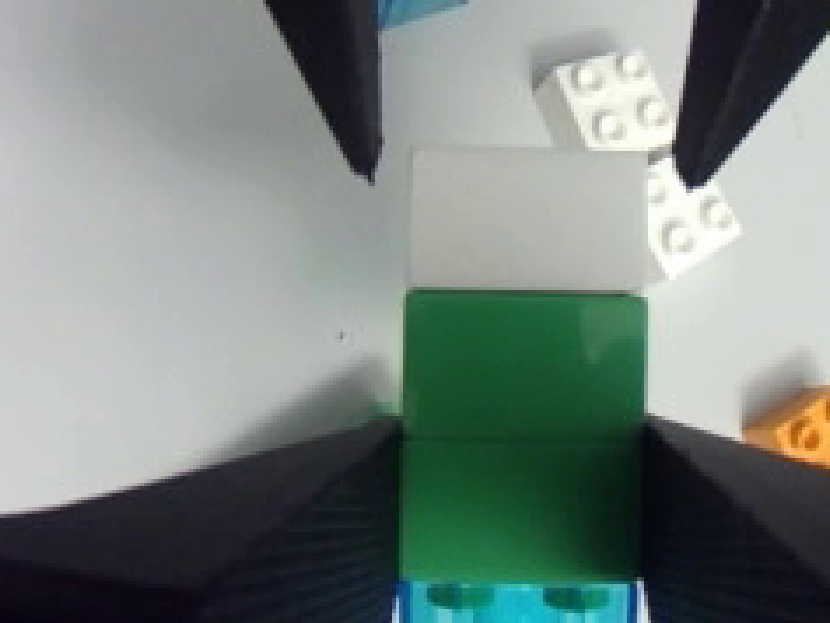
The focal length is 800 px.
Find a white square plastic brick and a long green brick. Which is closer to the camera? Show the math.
White square plastic brick: pixel (691, 215), depth ≈ 23.1 cm
Long green brick: pixel (520, 509), depth ≈ 9.6 cm
Compare the depths: 9.6 < 23.1
Answer: long green brick
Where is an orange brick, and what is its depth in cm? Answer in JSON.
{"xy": [810, 428], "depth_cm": 22.3}
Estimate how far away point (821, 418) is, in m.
0.229
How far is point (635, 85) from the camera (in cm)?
23.7
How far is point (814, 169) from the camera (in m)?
0.277
